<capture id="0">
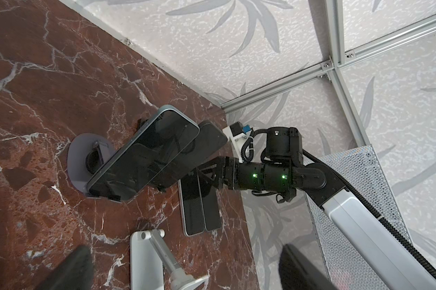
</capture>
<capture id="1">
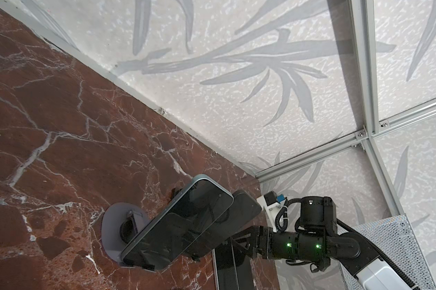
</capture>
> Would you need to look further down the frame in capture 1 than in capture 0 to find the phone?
yes
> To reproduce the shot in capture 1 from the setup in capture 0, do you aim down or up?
up
